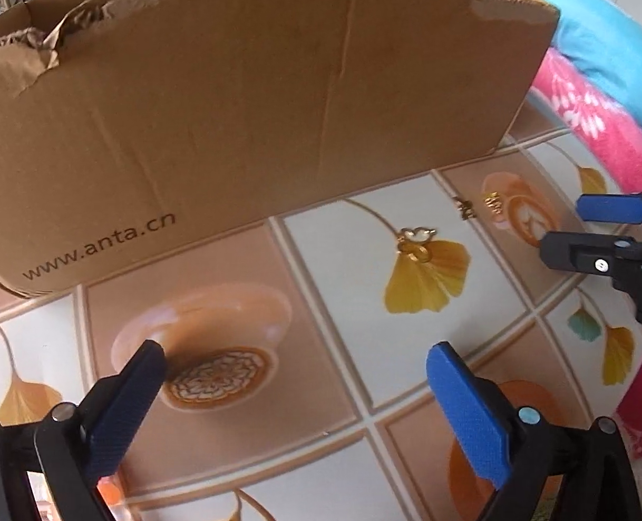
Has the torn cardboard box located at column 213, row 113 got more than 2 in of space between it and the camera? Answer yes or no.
Yes.

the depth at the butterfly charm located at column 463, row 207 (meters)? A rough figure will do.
Estimated at 0.16 m.

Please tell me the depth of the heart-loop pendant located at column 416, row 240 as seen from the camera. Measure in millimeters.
Close to 146 mm.

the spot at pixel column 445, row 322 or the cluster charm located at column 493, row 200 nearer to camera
the spot at pixel column 445, row 322

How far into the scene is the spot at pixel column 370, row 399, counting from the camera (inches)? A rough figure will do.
I'd say 4 in.

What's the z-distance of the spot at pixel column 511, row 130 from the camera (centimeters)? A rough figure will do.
21 cm or so.

